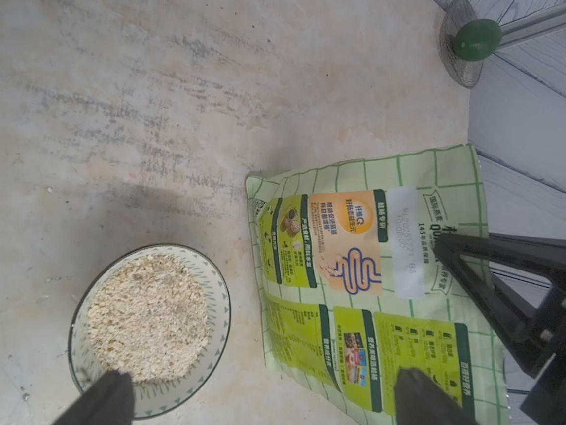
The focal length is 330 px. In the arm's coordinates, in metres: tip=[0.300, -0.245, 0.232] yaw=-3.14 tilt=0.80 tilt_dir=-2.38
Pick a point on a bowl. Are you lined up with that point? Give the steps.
Bowl: pixel (158, 398)
Spot straight below the gripper: (106, 277)
Gap right in the picture ~ 0.037 m
Gap up in the picture ~ -0.087 m
Picture right, in the arm's axes = (cos(yaw), sin(yaw)) = (cos(-3.14), sin(-3.14)) = (-1.000, -0.002)
Picture up, in the arm's axes = (-sin(yaw), cos(yaw)) = (0.002, -1.000)
Move = gap right * picture right + gap up * picture up = 0.037 * (-1.000, -0.002) + (-0.087) * (0.002, -1.000) = (-0.037, 0.087) m
New position = tip + move = (0.300, -0.245) + (-0.037, 0.087) = (0.263, -0.158) m
Distance to move = sqrt((-0.037)**2 + 0.087**2) = 0.095 m
Lined up (within 0.02 m)? 0.095 >= 0.02, so no
